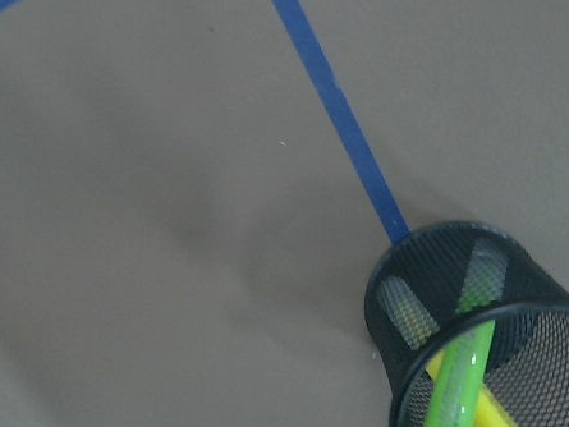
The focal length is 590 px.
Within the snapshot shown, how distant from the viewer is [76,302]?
0.29 m

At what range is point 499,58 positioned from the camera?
0.854 feet

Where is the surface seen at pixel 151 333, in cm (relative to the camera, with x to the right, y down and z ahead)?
(-6.7, 6.0, 29.7)

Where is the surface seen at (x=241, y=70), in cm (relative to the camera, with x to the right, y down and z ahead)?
(-1.9, -6.3, 26.2)

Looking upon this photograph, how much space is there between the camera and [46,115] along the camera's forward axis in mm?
267

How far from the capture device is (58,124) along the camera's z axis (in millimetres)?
268

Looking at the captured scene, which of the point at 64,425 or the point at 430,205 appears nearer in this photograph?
the point at 430,205

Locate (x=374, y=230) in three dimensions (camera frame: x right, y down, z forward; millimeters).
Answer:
(42, 8, 282)

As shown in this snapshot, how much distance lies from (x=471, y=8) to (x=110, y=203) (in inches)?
7.23

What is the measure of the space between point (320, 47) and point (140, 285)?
142 mm

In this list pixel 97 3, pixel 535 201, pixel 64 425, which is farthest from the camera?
pixel 64 425

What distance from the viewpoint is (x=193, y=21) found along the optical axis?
0.840 feet

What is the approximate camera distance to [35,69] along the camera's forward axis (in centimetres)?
26.2

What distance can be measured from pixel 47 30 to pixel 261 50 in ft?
0.31

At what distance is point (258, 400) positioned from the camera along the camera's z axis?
0.31 meters

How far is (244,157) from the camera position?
27.2 cm

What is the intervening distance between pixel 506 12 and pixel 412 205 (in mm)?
92

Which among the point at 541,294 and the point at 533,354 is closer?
the point at 541,294

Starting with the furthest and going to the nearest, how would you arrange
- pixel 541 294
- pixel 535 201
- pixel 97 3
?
pixel 535 201
pixel 97 3
pixel 541 294

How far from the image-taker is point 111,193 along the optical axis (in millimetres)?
277

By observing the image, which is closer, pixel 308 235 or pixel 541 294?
pixel 541 294

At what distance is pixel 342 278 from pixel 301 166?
0.06 meters

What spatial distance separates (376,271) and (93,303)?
0.14m
